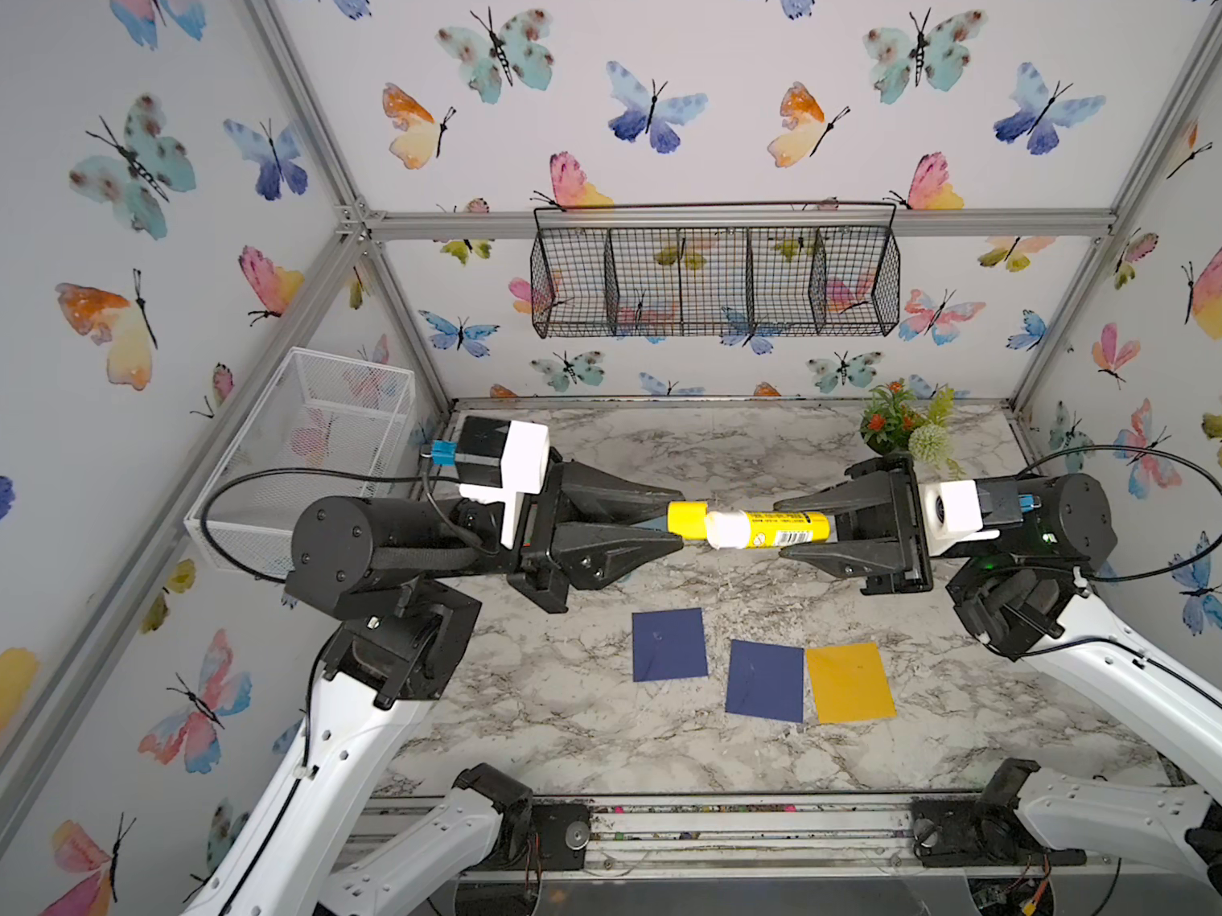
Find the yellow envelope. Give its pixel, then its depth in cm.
(849, 683), 87.4 cm
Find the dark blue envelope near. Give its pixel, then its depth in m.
(765, 681), 0.884 m
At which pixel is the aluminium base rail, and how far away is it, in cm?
(619, 838), 76.1 cm
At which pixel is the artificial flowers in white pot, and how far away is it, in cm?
(894, 420), 99.0 cm
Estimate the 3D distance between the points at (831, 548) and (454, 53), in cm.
81.7
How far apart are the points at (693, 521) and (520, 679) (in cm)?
63.2
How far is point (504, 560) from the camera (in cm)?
37.9
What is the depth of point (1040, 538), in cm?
41.5
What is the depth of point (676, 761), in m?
0.82
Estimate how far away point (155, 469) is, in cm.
62.5
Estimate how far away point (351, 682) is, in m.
0.41
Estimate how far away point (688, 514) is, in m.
0.39
